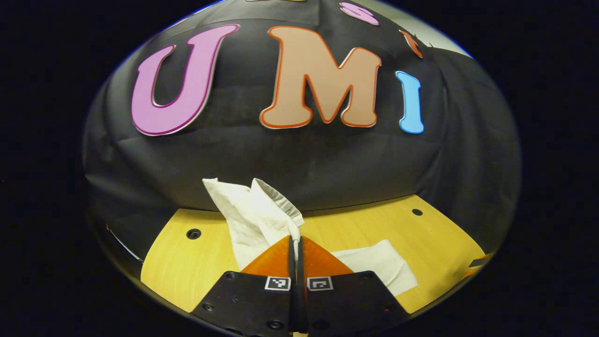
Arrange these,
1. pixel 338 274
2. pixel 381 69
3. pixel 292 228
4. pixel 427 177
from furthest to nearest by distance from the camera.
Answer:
pixel 427 177 → pixel 381 69 → pixel 292 228 → pixel 338 274

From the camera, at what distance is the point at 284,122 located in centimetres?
29.8

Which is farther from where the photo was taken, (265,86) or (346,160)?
(346,160)

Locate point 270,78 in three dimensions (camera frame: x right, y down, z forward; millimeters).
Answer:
(-58, -206, 239)

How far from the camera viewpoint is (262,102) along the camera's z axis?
264 mm

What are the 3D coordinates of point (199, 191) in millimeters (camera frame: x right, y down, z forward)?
(-274, 64, 341)

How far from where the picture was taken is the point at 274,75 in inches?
9.33

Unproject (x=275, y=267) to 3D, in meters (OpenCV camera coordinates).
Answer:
(-0.016, 0.072, 0.079)

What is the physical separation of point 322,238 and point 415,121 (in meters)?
0.548

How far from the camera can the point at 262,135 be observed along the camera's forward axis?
304 millimetres

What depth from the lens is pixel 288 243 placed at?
11.6cm

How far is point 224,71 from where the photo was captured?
0.204m

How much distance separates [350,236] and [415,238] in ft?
0.791

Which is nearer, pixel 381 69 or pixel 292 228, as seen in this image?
pixel 292 228

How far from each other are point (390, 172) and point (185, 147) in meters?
0.611

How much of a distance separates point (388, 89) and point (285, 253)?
0.485 meters

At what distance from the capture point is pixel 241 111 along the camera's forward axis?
26.3 cm

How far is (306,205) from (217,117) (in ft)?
1.216

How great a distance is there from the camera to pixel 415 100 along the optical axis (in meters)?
0.351

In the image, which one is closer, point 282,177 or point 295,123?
point 295,123

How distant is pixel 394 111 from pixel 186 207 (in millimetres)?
741

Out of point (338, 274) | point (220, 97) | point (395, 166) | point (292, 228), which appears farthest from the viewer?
point (395, 166)

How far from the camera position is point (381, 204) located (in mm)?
542
